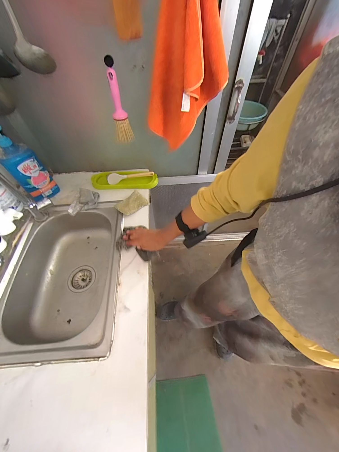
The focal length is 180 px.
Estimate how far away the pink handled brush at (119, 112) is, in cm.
60.9
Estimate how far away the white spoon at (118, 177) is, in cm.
78.6
